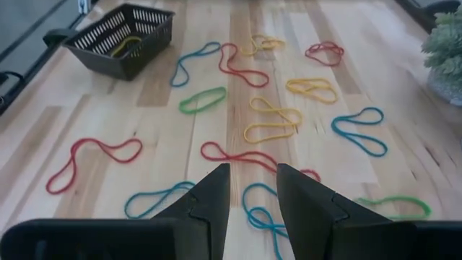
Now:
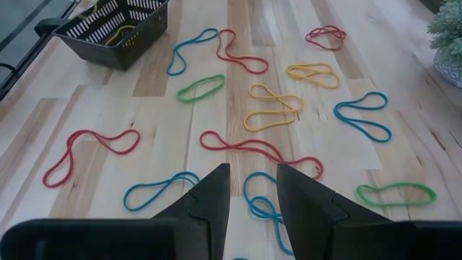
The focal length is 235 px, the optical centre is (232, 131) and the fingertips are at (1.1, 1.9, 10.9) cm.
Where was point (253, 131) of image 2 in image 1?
[252, 143]
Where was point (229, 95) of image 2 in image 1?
[230, 107]
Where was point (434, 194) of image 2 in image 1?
[429, 209]
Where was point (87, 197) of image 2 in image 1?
[89, 204]
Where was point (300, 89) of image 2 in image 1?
[299, 103]
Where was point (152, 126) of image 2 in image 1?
[154, 135]
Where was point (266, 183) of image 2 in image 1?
[265, 194]
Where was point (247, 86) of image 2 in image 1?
[248, 99]
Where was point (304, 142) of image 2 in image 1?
[302, 155]
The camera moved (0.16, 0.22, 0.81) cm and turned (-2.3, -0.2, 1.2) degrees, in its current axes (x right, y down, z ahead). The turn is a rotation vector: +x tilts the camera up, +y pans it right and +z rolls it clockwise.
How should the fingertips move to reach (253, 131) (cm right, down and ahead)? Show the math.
Match in image 1: (252, 143)
Lens distortion: small
With the camera's turn undone = (252, 143) rotated by (2.3, 0.2, -1.2) degrees = (253, 133)
Parallax in y = 133 - 131 = 2 px, too small to triangulate
Depth: about 29.0 cm
Right of the camera = (x - centre x) * depth / focal length = (253 - 232) * 29.0 / 235 = 2.6 cm
Down from the camera = (y - centre y) * depth / focal length = (131 - 131) * 29.0 / 235 = 0.0 cm
Offset = (right, down, depth) - fingertips = (2.6, 0.0, 29.0) - (1.1, 1.9, 10.9) = (1.5, -1.9, 18.1) cm
Between the fingers? no
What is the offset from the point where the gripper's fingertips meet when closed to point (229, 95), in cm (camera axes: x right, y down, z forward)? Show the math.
Match in image 1: (230, 107)
Lens distortion: small
With the camera's turn undone = (230, 107) rotated by (2.3, 0.2, -1.2) degrees = (230, 97)
Parallax in y = 97 - 95 = 2 px, too small to triangulate
Depth: about 32.8 cm
Right of the camera = (x - centre x) * depth / focal length = (229 - 232) * 32.8 / 235 = -0.4 cm
Down from the camera = (y - centre y) * depth / focal length = (95 - 131) * 32.8 / 235 = -5.0 cm
Offset = (right, down, depth) - fingertips = (-0.4, -5.0, 32.8) - (1.1, 1.9, 10.9) = (-1.5, -6.9, 21.9) cm
Between the fingers? no
